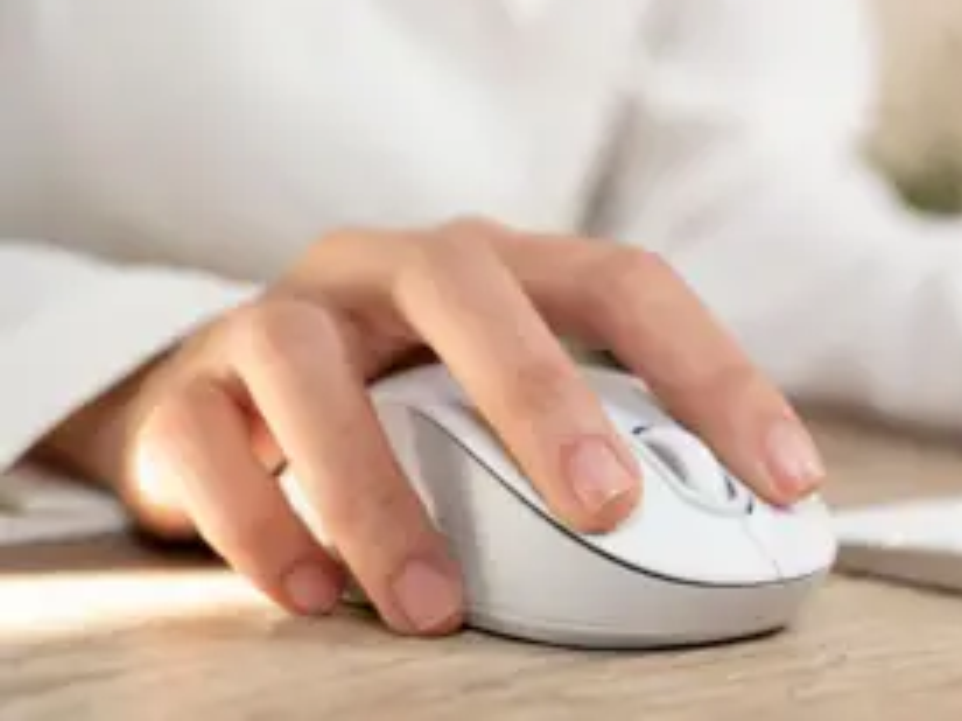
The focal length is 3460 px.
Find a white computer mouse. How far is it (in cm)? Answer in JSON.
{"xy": [617, 572], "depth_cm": 59.6}
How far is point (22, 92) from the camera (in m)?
0.837
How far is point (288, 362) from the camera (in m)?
0.633
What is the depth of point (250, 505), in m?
0.634
